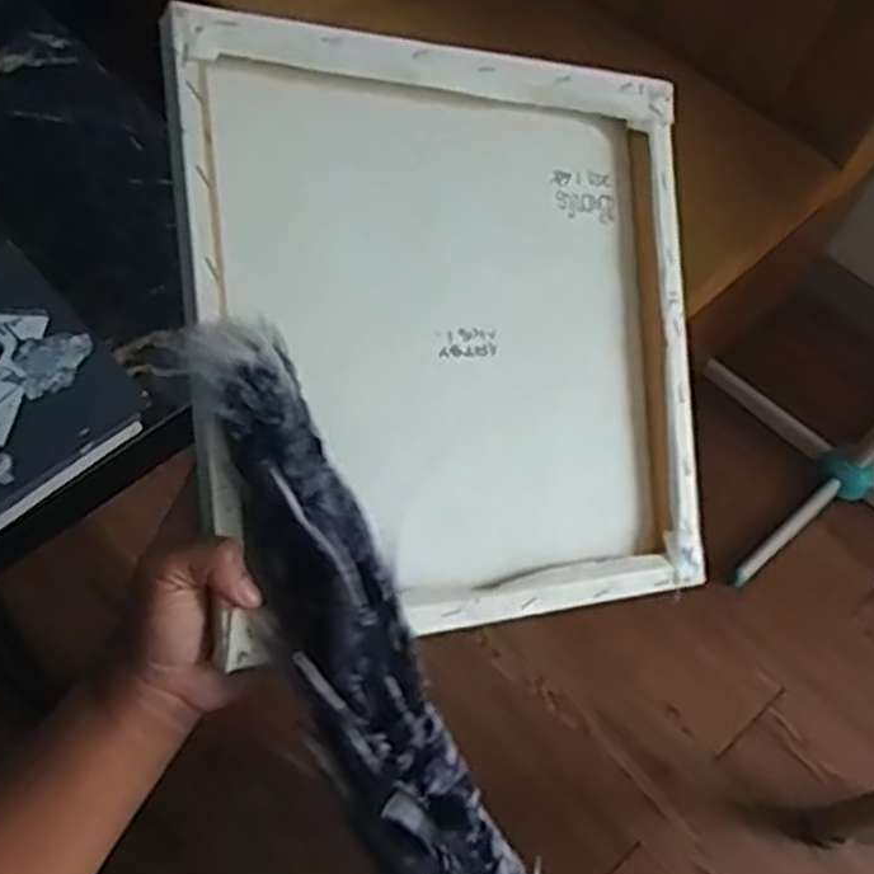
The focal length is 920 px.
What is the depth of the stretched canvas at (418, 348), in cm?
48.7
